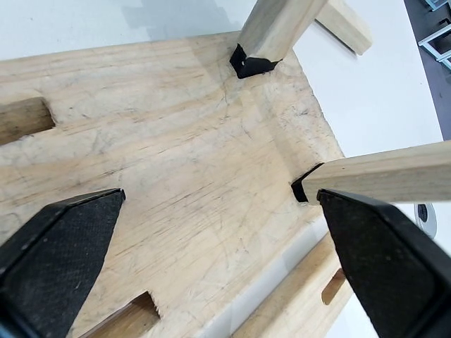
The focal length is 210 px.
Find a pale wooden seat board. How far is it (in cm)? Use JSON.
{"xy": [206, 148], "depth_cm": 12.3}
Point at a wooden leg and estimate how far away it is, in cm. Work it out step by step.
Location: (276, 22)
Opposite edges: (251, 13), (292, 46)
Span in the image = √((292 − 251)² + (46 − 13)²) = 53 px
Physical span ≈ 3.2 cm
Distance = focal length × physical span / span in the image = 210 × 3.2 / 53 = 12.7 cm
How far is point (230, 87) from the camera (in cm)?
13.7
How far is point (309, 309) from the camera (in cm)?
13.1
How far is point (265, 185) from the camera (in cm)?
13.4
